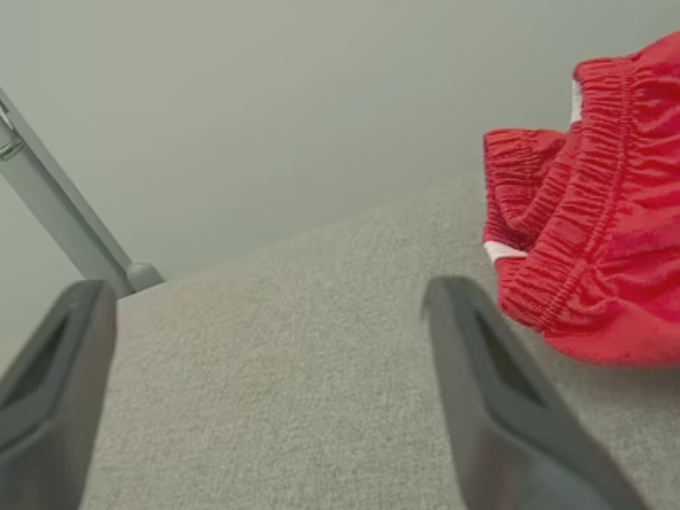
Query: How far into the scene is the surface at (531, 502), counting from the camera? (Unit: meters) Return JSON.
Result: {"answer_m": 0.080}
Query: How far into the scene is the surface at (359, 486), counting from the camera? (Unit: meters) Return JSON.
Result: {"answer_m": 0.275}
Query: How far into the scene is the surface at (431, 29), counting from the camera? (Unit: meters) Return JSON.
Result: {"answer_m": 0.633}
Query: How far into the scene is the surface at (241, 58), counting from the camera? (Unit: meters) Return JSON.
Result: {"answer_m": 0.676}
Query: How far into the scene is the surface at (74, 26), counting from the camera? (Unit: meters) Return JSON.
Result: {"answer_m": 0.681}
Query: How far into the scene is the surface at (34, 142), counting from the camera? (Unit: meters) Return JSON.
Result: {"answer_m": 0.763}
